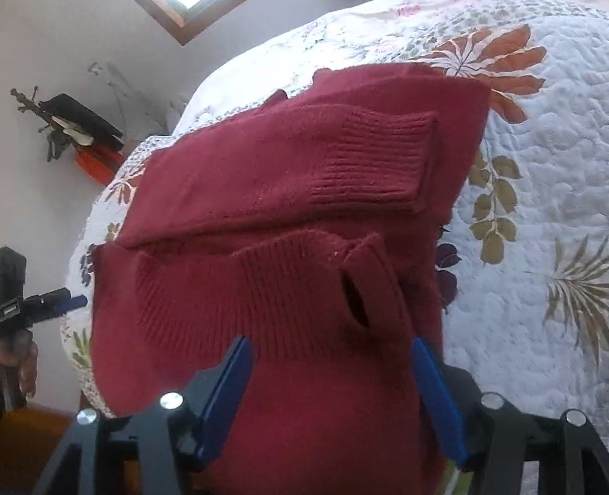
Estimate the distance that separates the quilt at pixel column 582, row 237 and the surface at column 309, row 217.
A: 19.8 cm
B: 10.1 cm
Answer: A
Estimate depth: the quilt at pixel column 582, row 237.
A: 30.9 cm
B: 15.5 cm
Answer: B
How much distance separates the camera from the surface at column 267, row 342?
A: 26.6 cm
B: 60.3 cm
C: 17.7 cm
D: 40.1 cm
Answer: C
Determine whether the surface at column 472, row 247 is positioned farther from the camera than the surface at column 165, row 251.
A: Yes
B: No
Answer: B
Need depth of the surface at column 581, row 227 from the camera.
A: 23.2 cm
B: 34.4 cm
C: 50.9 cm
D: 15.6 cm
Answer: D
